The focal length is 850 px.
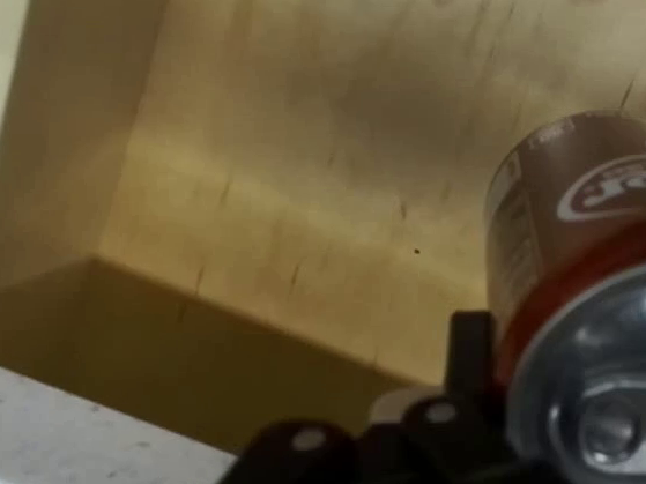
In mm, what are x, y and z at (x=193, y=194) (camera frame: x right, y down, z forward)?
(-47, -18, 335)

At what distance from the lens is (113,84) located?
30.6 cm

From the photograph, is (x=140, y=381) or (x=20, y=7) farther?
(x=140, y=381)

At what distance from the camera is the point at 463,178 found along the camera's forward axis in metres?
0.31

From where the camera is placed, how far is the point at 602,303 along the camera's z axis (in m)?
0.12

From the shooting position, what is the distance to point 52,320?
33.2 centimetres

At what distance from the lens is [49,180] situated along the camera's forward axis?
293 mm

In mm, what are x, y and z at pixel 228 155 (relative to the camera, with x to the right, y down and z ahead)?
(-34, -32, 328)

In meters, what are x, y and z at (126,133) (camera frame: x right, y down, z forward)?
(-0.070, -0.039, 0.331)

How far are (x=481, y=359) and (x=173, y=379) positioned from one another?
9.12 inches

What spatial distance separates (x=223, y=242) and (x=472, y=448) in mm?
234

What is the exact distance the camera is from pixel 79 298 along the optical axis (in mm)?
347

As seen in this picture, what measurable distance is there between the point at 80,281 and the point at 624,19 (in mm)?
223

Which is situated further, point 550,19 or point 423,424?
point 550,19

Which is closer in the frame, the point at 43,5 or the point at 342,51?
the point at 43,5

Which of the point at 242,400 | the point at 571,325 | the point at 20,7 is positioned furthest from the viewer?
the point at 242,400

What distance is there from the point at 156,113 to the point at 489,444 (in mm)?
245

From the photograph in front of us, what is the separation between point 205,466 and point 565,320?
0.12 metres

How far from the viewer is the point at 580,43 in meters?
0.29

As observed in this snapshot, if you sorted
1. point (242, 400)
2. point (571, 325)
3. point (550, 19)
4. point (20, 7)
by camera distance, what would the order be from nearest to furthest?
point (571, 325) → point (20, 7) → point (550, 19) → point (242, 400)

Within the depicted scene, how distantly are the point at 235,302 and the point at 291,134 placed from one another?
2.77 inches

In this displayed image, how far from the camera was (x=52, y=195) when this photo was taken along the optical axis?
29.9 centimetres

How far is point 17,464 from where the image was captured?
0.640 ft
